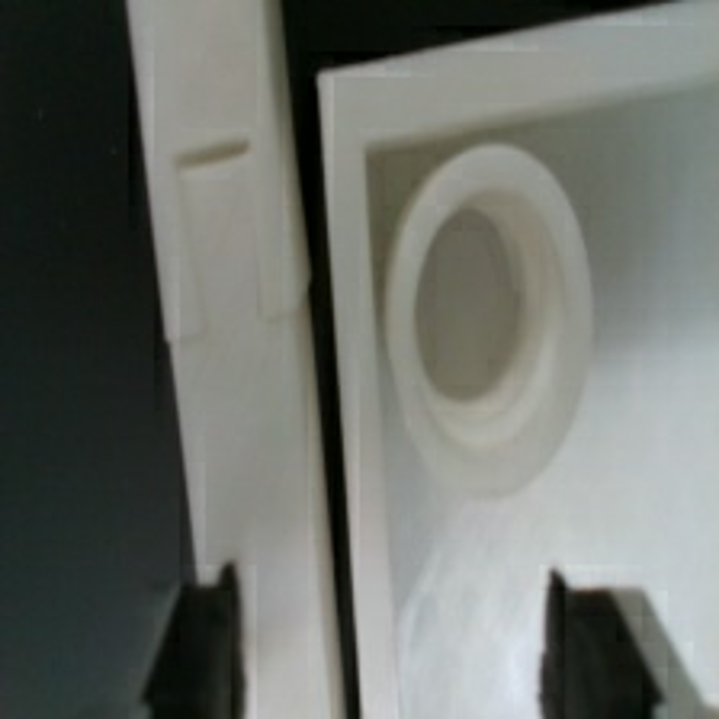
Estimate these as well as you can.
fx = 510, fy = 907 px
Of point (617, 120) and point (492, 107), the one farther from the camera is point (617, 120).
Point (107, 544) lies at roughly 5 in from the camera.
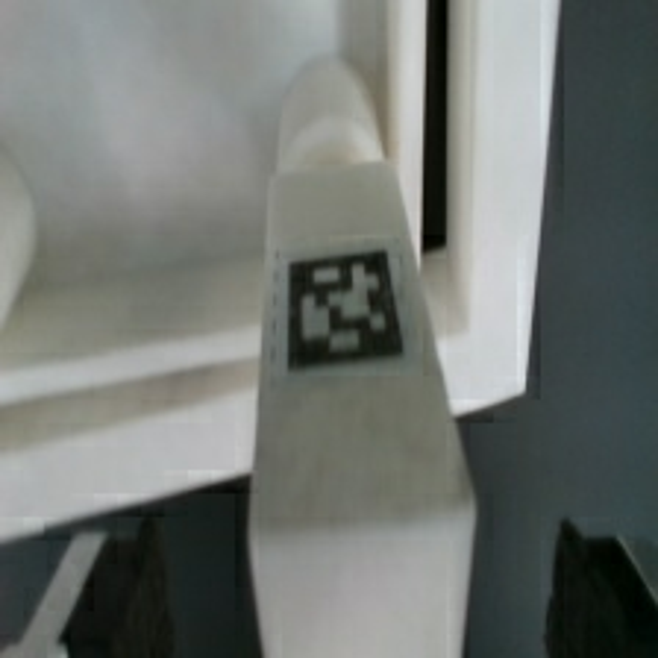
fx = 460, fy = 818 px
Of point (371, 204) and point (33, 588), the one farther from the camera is point (33, 588).
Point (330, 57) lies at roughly 6 in from the camera.
